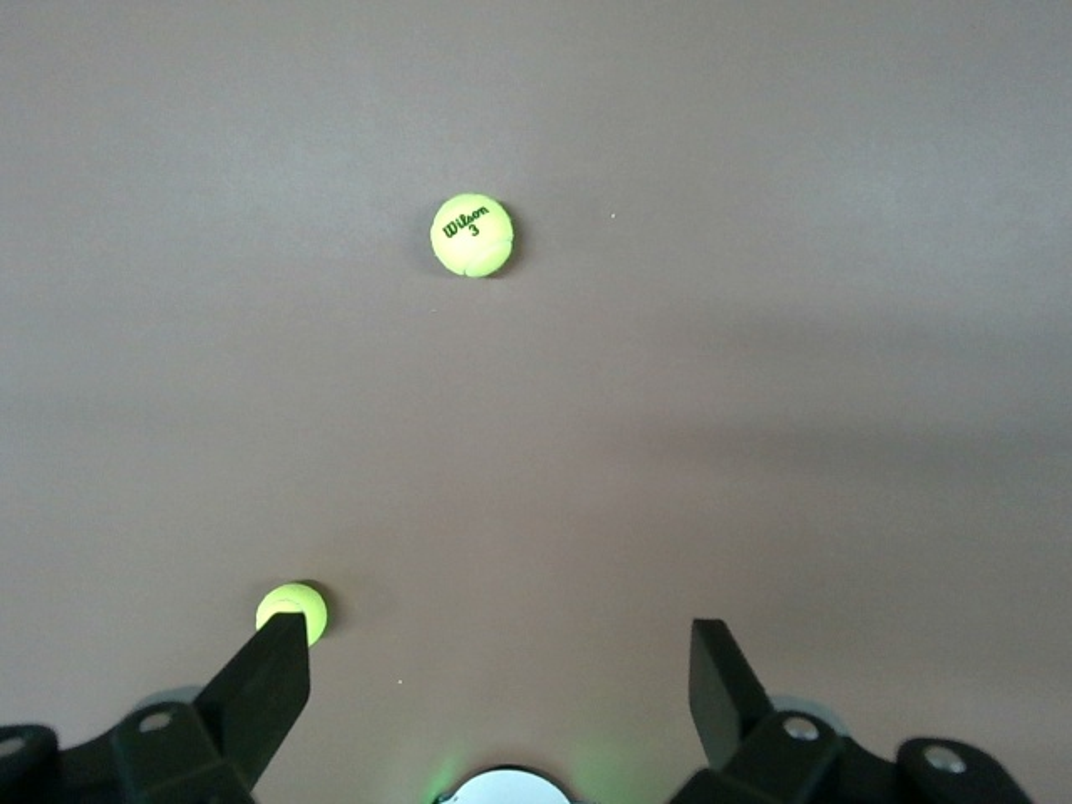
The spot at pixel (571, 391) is 0 millimeters above the floor.
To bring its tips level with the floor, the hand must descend 458 millimeters.
